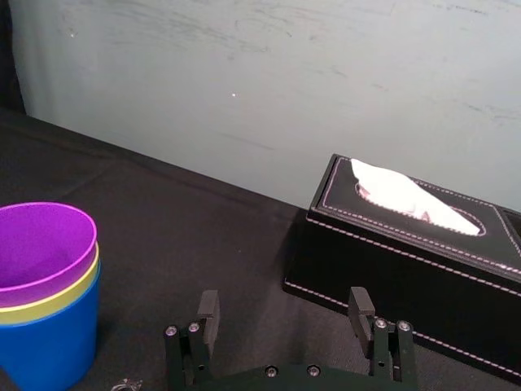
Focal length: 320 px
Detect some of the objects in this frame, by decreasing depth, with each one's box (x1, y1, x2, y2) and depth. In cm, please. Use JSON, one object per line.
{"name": "white tissue", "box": [351, 159, 479, 235], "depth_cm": 27.9}
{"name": "black leather tissue box", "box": [283, 156, 521, 384], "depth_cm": 23.8}
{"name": "purple cup", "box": [0, 202, 97, 307], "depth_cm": 19.3}
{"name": "blue cup", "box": [0, 266, 101, 391], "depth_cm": 16.6}
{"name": "yellow cup", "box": [0, 243, 99, 325], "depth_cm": 14.2}

